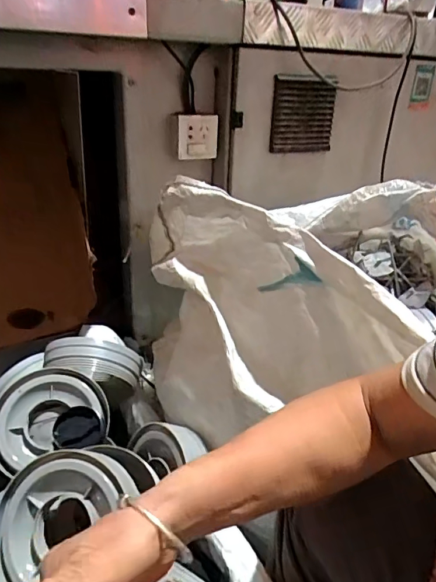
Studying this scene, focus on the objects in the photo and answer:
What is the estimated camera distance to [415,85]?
1.062 meters

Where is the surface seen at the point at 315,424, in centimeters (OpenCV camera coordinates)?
(7.7, 10.5, 35.9)

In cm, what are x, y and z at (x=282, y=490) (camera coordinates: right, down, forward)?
(5.0, 15.3, 34.9)

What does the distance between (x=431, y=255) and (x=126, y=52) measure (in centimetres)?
72.4

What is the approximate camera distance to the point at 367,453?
1.194 feet

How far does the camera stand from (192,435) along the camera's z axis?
639 millimetres

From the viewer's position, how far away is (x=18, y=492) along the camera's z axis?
515 mm

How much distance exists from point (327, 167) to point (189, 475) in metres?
0.905

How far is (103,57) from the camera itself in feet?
2.736

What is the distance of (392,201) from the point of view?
0.825m

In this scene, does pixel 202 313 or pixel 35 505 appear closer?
pixel 35 505

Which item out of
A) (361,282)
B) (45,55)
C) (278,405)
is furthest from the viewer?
(45,55)

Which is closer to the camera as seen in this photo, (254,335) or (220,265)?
(254,335)

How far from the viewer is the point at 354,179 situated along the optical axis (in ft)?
3.666

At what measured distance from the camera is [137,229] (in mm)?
1023

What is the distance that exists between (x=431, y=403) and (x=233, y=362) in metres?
0.291

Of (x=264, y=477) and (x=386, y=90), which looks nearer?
(x=264, y=477)

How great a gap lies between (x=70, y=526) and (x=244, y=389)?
0.924 feet

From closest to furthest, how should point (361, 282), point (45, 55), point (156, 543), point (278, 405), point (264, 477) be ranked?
1. point (156, 543)
2. point (264, 477)
3. point (361, 282)
4. point (278, 405)
5. point (45, 55)

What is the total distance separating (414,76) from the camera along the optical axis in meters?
1.052

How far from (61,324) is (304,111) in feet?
2.350

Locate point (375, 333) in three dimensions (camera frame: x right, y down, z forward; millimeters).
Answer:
(189, 50, 544)

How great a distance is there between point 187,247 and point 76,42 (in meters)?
0.403
